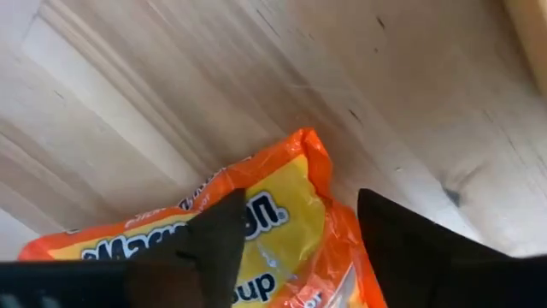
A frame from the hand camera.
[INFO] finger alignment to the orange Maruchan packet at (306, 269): 1 mm to the left and 16 mm down
